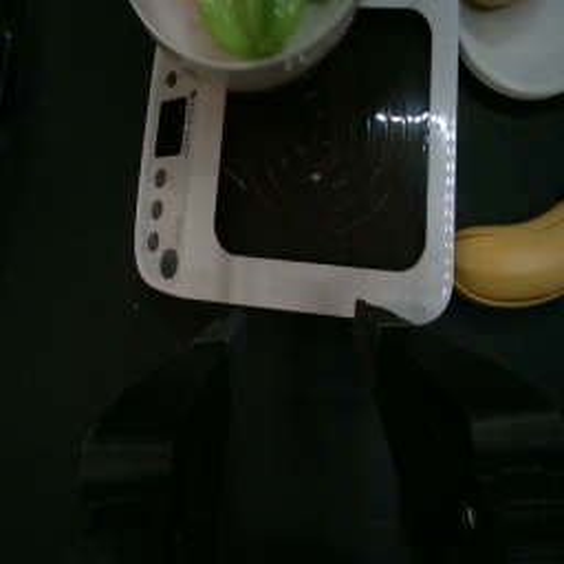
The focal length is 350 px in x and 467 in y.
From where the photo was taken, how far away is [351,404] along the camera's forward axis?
0.202 metres

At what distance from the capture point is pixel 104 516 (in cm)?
6.8

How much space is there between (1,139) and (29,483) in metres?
0.179

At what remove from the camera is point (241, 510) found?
200 mm

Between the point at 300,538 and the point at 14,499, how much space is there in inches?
7.03

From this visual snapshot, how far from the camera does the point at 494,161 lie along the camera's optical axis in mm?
208

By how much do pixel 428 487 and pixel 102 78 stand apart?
0.911 feet

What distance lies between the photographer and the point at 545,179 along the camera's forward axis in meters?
0.203

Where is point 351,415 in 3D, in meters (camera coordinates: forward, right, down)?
(0.201, 0.039, 0.059)

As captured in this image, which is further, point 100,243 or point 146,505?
point 100,243

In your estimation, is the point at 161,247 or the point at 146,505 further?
the point at 161,247

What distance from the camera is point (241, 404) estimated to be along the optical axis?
20.9 centimetres

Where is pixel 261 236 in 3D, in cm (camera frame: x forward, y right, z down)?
(18.9, -1.2, -1.8)

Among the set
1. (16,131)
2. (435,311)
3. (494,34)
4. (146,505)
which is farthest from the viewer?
(16,131)

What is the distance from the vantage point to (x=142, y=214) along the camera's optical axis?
206mm

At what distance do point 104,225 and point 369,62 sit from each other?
18.6 cm

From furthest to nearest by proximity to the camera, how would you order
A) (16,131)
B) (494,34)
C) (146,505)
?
1. (16,131)
2. (494,34)
3. (146,505)

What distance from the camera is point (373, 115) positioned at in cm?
19.2

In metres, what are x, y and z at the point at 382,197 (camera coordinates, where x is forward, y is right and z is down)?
(0.185, 0.053, -0.033)

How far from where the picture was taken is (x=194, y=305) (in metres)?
0.218

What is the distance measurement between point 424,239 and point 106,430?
0.520 ft

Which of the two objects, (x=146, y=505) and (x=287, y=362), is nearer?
(x=146, y=505)
